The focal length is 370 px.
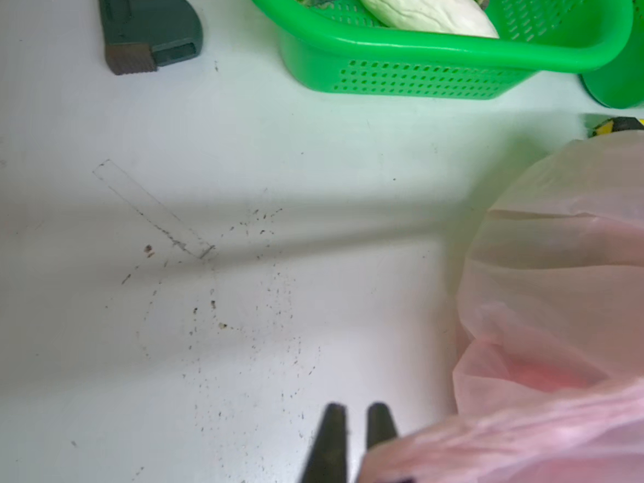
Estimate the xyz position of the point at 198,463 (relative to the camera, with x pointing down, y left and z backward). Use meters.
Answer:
(0.113, 0.066, -0.218)

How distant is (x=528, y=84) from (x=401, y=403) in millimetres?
280

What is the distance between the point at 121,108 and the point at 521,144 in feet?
1.00

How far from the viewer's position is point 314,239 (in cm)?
25.2

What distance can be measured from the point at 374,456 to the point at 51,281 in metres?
0.22

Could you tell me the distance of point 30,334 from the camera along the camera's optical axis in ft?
0.71

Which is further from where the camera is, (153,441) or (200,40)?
(200,40)

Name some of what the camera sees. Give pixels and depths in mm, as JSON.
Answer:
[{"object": "pipe wrench", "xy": [141, 13], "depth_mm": 243}]

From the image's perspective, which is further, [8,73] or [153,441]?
[8,73]

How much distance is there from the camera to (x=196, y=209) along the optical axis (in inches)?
9.61

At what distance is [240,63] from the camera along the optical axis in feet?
0.88

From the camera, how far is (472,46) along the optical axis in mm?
189

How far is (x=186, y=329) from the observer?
23.0cm

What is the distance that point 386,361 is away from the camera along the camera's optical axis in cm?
24.4

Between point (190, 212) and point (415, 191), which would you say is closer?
point (190, 212)

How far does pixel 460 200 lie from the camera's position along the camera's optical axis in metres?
0.28

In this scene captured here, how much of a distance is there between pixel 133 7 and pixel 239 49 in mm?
68

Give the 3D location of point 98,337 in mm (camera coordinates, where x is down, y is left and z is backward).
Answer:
(49, 123, -222)
